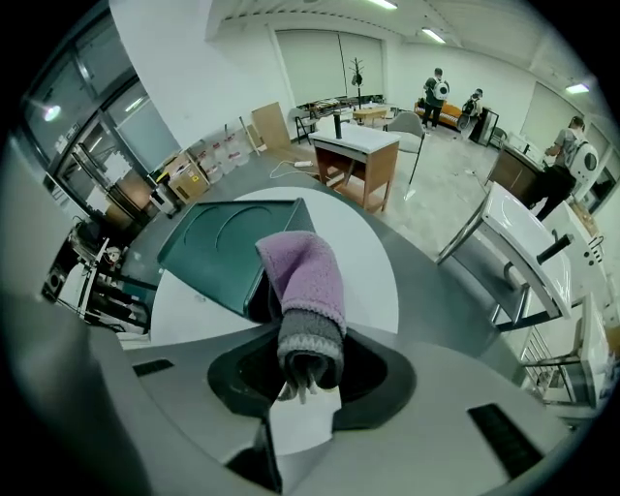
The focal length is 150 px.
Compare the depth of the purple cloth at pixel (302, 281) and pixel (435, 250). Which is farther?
Pixel (435, 250).
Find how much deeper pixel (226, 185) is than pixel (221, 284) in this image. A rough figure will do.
Approx. 1769 millimetres.
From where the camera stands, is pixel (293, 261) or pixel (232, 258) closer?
Pixel (293, 261).
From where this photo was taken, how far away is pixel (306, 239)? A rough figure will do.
Approx. 102 millimetres.
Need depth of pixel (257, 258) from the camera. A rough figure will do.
Approx. 144 millimetres.
